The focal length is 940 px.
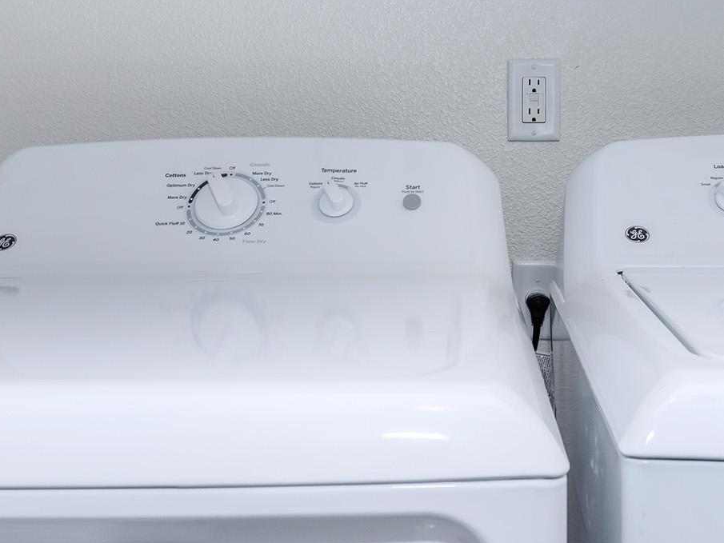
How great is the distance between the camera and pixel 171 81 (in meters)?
1.36

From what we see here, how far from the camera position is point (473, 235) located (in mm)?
1039

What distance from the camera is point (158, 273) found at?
1042mm

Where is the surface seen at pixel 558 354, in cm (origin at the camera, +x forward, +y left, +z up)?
(113, -24, -10)

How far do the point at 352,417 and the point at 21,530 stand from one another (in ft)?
0.64

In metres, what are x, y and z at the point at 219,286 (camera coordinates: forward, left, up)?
(0.93, 0.13, -0.01)

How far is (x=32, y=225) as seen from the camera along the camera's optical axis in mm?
1112

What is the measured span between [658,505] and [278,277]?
1.87 feet

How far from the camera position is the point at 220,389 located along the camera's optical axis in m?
0.53

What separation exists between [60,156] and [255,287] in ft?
1.18

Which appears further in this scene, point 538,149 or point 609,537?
point 538,149

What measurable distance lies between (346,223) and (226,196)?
5.4 inches

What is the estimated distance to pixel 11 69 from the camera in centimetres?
139

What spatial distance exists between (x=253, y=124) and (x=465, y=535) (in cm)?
93

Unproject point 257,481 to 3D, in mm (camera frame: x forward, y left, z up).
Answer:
(505, 53, -110)

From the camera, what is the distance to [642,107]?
1270 mm

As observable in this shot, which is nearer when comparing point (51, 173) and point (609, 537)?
point (609, 537)

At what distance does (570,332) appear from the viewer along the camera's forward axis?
0.88 m

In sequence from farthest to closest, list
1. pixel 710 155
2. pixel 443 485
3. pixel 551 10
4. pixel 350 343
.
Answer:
pixel 551 10, pixel 710 155, pixel 350 343, pixel 443 485

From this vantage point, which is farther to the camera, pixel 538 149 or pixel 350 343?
pixel 538 149

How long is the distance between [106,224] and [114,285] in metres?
0.14

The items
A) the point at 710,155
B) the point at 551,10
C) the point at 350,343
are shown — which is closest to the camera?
the point at 350,343

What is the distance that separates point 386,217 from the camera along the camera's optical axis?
105cm
